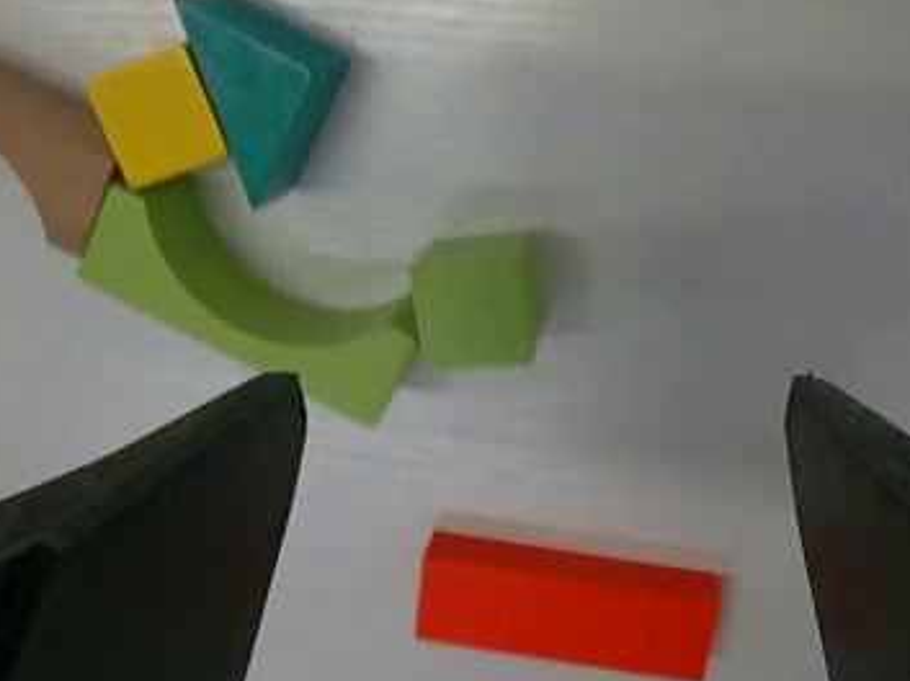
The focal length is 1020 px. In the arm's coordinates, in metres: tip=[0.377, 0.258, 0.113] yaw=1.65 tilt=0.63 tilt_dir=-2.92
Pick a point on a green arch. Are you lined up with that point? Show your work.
Green arch: at (158, 254)
Spot straight below the gripper: (598, 256)
Offset right in the picture ≈ -0.095 m
Offset up in the picture ≈ 0.005 m
Picture right, in the arm's axes = (cos(yaw), sin(yaw)) = (cos(1.65), sin(1.65)) = (-0.079, 0.997)
Picture up, in the arm's axes = (-sin(yaw), cos(yaw)) = (-0.997, -0.079)
Move = offset right × picture right + offset up × picture up = -0.095 × (-0.079, 0.997) + 0.005 × (-0.997, -0.079) = (0.003, -0.095) m
Target = tip + move = (0.377, 0.258) + (0.003, -0.095) = (0.380, 0.163) m
Length of the move = √(0.003² + (-0.095)²) = 0.095 m
Lined up (within 0.02 m)? 0.095 ≥ 0.02, so no
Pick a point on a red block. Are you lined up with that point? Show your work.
Red block: at (514, 599)
Spot straight below the gripper: (598, 256)
Offset right in the picture ≈ -0.020 m
Offset up in the picture ≈ -0.086 m
Picture right, in the arm's axes = (cos(yaw), sin(yaw)) = (cos(1.65), sin(1.65)) = (-0.079, 0.997)
Picture up, in the arm's axes = (-sin(yaw), cos(yaw)) = (-0.997, -0.079)
Move = offset right × picture right + offset up × picture up = -0.020 × (-0.079, 0.997) + (-0.086) × (-0.997, -0.079) = (0.087, -0.013) m
Target = tip + move = (0.377, 0.258) + (0.087, -0.013) = (0.464, 0.245) m
Length of the move = √(0.087² + (-0.013)²) = 0.088 m
Lined up (within 0.02 m)? 0.088 ≥ 0.02, so no
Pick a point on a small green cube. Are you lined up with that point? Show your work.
Small green cube: at (480, 292)
Spot straight below the gripper: (598, 256)
Offset right in the picture ≈ -0.023 m
Offset up in the picture ≈ -0.002 m
Picture right, in the arm's axes = (cos(yaw), sin(yaw)) = (cos(1.65), sin(1.65)) = (-0.079, 0.997)
Picture up, in the arm's axes = (-sin(yaw), cos(yaw)) = (-0.997, -0.079)
Move = offset right × picture right + offset up × picture up = -0.023 × (-0.079, 0.997) + (-0.002) × (-0.997, -0.079) = (0.004, -0.023) m
Target = tip + move = (0.377, 0.258) + (0.004, -0.023) = (0.381, 0.235) m
Length of the move = √(0.004² + (-0.023)²) = 0.023 m
Lined up (within 0.02 m)? 0.023 ≥ 0.02, so no
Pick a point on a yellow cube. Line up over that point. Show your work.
Yellow cube: at (153, 104)
Spot straight below the gripper: (598, 256)
Offset right in the picture ≈ -0.091 m
Offset up in the picture ≈ 0.037 m
Picture right, in the arm's axes = (cos(yaw), sin(yaw)) = (cos(1.65), sin(1.65)) = (-0.079, 0.997)
Picture up, in the arm's axes = (-sin(yaw), cos(yaw)) = (-0.997, -0.079)
Move = offset right × picture right + offset up × picture up = -0.091 × (-0.079, 0.997) + 0.037 × (-0.997, -0.079) = (-0.030, -0.094) m
Target = tip + move = (0.377, 0.258) + (-0.030, -0.094) = (0.347, 0.164) m
Length of the move = √((-0.030)² + (-0.094)²) = 0.099 m
Already lined up (within 0.02 m)? 0.099 ≥ 0.02, so no
